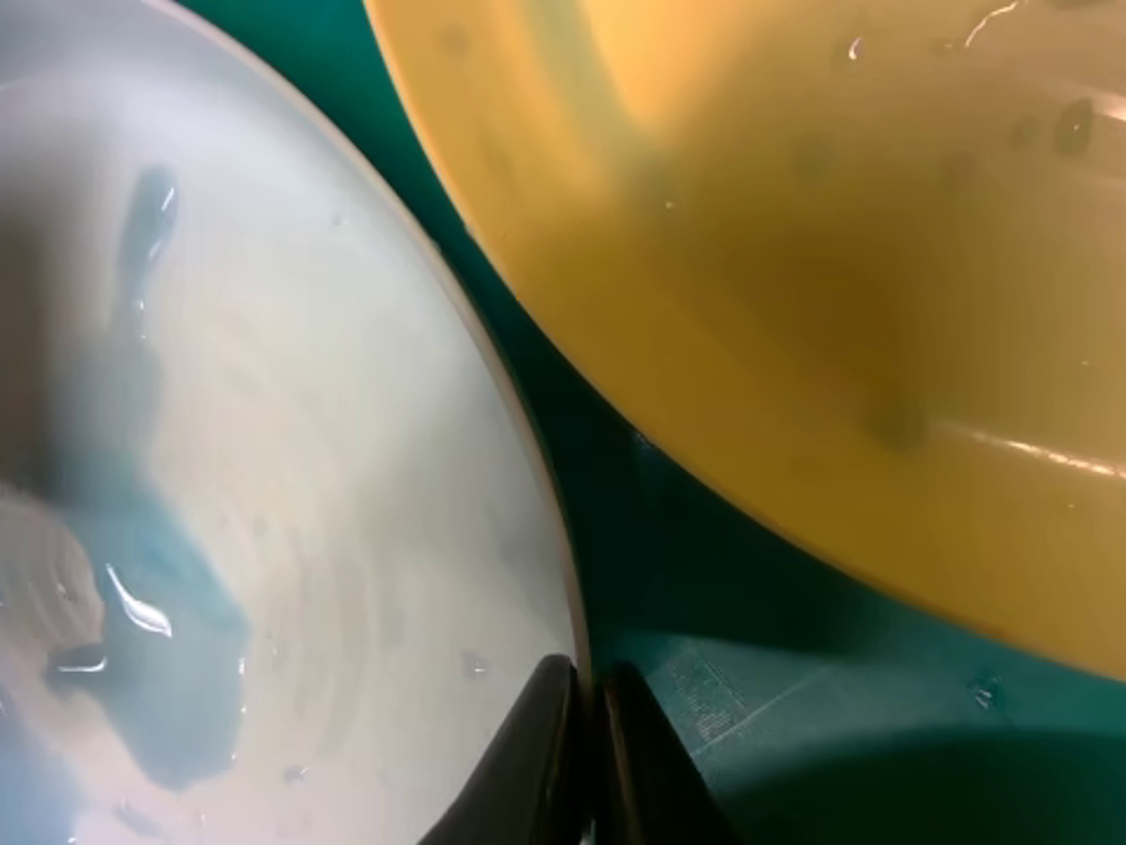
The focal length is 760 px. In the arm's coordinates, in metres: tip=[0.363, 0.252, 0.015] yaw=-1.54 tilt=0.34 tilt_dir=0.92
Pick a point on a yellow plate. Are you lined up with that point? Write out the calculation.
Yellow plate: at (916, 242)
Spot straight below the gripper: (611, 641)
Gap right in the picture ≈ 0.035 m
Gap up in the picture ≈ 0.056 m
Picture right, in the arm's axes = (cos(yaw), sin(yaw)) = (cos(-1.54), sin(-1.54)) = (0.031, -1.000)
Picture up, in the arm's axes = (-sin(yaw), cos(yaw)) = (1.000, 0.031)
Move = gap right × picture right + gap up × picture up = 0.035 × (0.031, -1.000) + 0.056 × (1.000, 0.031) = (0.057, -0.033) m
Target = tip + move = (0.363, 0.252) + (0.057, -0.033) = (0.420, 0.219) m
Length of the move = √(0.057² + (-0.033)²) = 0.066 m
Lined up (within 0.02 m)? 0.066 ≥ 0.02, so no
